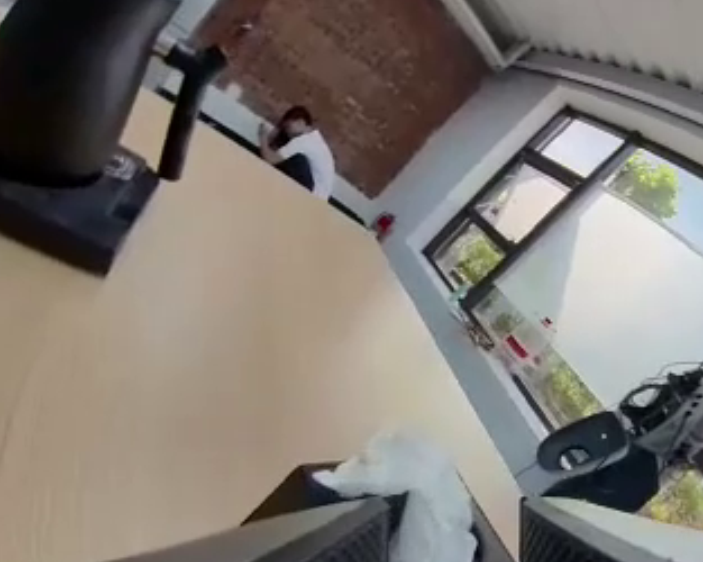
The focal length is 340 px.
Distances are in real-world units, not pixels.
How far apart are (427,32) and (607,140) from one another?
222.4cm

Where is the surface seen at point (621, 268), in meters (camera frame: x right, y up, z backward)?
(1.864, 0.158, -1.914)

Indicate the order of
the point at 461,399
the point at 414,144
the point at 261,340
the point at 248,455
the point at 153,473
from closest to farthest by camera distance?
the point at 153,473, the point at 248,455, the point at 261,340, the point at 461,399, the point at 414,144

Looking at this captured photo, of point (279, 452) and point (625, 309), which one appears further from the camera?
point (625, 309)

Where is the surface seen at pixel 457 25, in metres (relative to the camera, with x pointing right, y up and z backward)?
(0.976, 2.890, -3.318)

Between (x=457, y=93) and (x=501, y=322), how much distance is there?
9.451 feet

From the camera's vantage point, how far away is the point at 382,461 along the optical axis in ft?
0.426

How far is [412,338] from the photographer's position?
21.22 inches

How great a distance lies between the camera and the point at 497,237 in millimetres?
2942

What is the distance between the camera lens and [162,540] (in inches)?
5.29

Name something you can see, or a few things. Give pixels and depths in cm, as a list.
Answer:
- tissue (412, 486): 12.3 cm

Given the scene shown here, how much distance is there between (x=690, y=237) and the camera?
158.7cm

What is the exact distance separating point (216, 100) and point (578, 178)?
348.5 centimetres

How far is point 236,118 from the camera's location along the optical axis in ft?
11.517

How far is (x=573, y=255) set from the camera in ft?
7.426

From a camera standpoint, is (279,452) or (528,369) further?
(528,369)

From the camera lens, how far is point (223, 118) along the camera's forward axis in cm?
347.3

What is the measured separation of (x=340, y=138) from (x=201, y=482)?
4.081 metres
